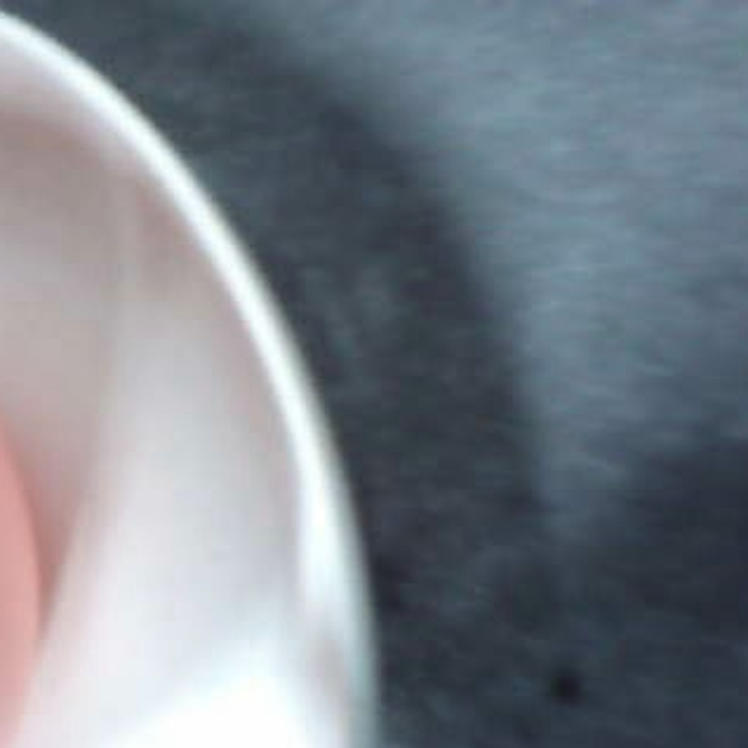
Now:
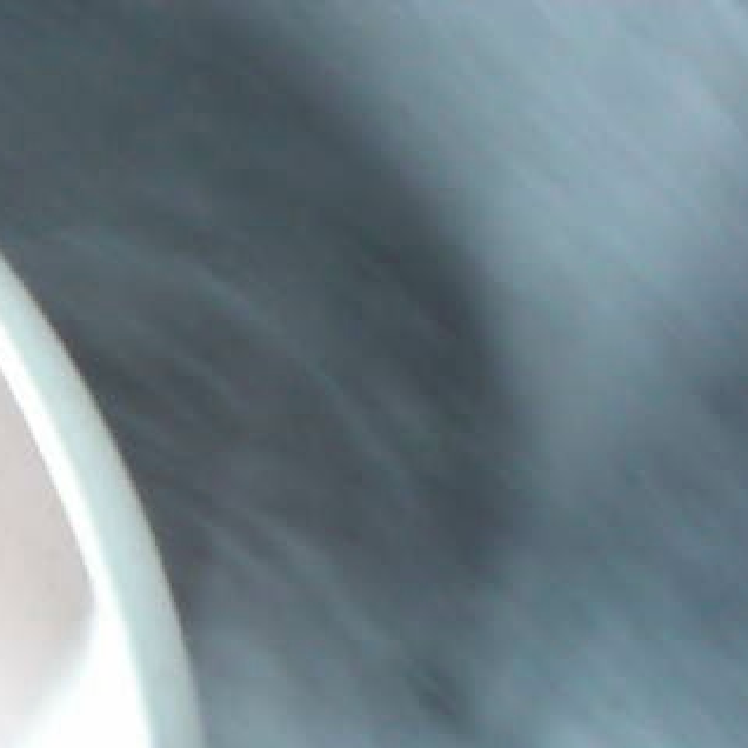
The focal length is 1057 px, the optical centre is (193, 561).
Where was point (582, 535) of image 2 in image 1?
[539, 423]
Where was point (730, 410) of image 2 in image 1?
[697, 287]
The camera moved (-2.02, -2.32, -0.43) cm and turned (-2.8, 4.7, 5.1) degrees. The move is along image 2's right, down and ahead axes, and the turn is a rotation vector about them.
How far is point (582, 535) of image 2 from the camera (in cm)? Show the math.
Same point in image 1: (539, 423)
Lens distortion: small
With the camera's turn undone = (539, 423) rotated by (2.8, -4.7, -5.1) degrees = (432, 348)
Shift in y = 348 - 535 = -187 px
Pixels from centre = 348 - 561 = -213 px
Depth = (focal length * move down - pixels from centre * move ahead) / shift = (1057 * (-2.32) - (-213) * (-0.43)) / (-187) = (-2452.24 - 91.59) / (-187) = -2543.83 / (-187) = 13.6 cm
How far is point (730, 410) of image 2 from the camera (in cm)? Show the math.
Same point in image 1: (697, 287)
Lens distortion: small
With the camera's turn undone = (697, 287) rotated by (2.8, -4.7, -5.1) degrees = (573, 202)
Shift in y = 202 - 410 = -208 px
Pixels from centre = 202 - 561 = -359 px
Depth = (focal length * move down - pixels from centre * move ahead) / shift = (1057 * (-2.32) - (-359) * (-0.43)) / (-208) = (-2452.24 - 154.37) / (-208) = -2606.61 / (-208) = 12.5 cm
